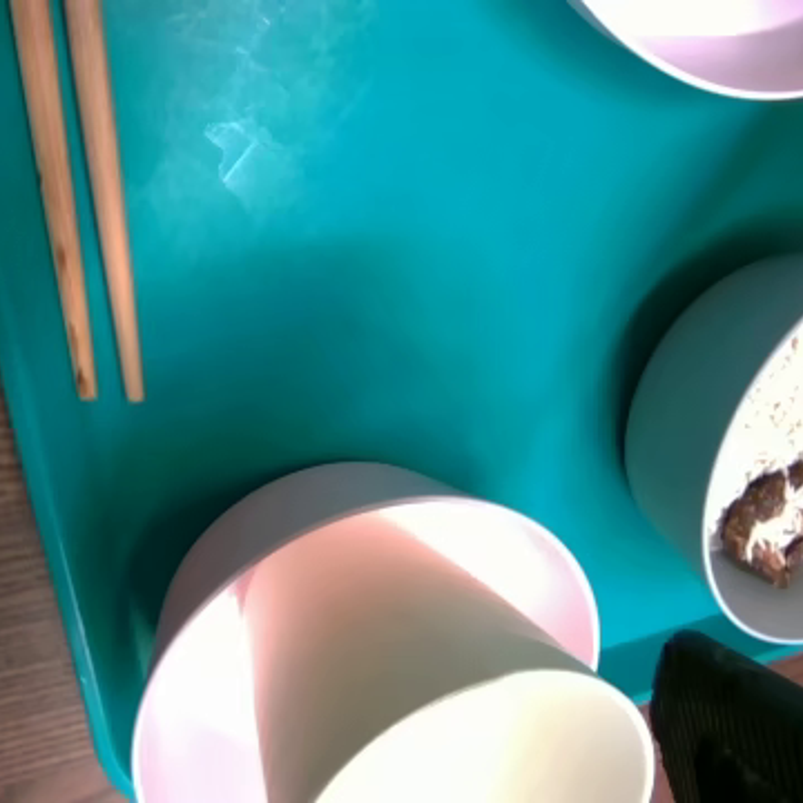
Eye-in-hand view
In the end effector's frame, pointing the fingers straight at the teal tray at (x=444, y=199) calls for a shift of 1.4 in to the right and 1.5 in up.
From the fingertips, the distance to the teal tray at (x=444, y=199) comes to 5.1 in.
